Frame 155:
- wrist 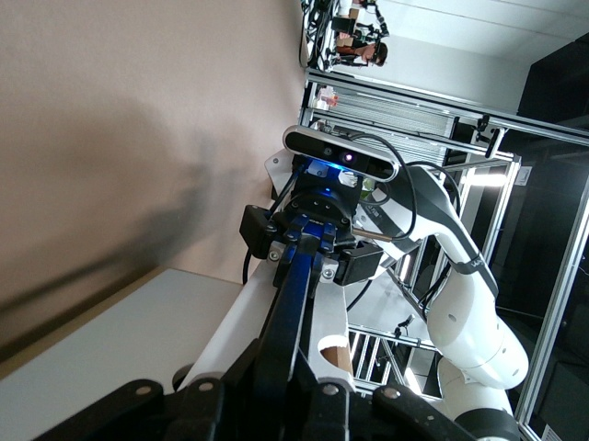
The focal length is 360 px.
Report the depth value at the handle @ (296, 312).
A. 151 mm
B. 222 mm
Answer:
A
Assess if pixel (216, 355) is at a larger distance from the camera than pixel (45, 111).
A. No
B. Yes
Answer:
A
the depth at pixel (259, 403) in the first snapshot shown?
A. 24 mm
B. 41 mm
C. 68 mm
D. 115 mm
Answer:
D
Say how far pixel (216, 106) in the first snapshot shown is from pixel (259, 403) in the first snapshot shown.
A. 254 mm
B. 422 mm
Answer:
B
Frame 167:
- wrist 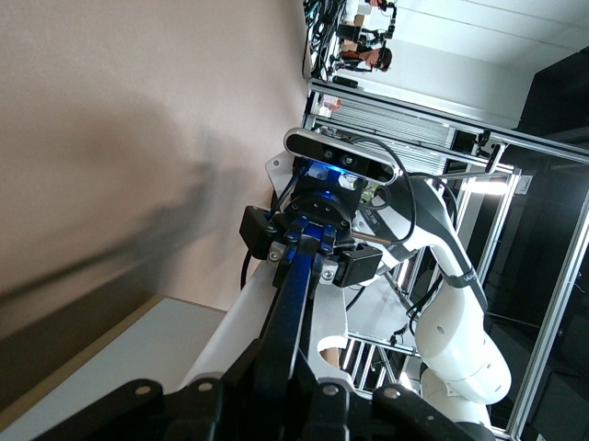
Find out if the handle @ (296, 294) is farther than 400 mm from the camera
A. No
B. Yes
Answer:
A
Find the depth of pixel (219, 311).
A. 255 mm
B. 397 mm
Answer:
B
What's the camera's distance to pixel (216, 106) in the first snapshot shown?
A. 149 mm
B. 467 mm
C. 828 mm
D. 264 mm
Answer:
B
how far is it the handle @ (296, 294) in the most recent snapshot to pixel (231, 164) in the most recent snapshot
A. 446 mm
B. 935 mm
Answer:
A
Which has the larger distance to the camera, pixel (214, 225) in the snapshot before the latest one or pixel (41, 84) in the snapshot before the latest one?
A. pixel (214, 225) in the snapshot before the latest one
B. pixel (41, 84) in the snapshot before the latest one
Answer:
A
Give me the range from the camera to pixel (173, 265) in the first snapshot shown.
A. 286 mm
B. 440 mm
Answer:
B
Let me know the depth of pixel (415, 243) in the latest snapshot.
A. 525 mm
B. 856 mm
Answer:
A
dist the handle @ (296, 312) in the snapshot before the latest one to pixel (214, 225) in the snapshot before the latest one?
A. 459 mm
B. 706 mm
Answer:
A
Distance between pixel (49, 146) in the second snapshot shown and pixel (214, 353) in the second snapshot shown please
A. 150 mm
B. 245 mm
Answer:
A
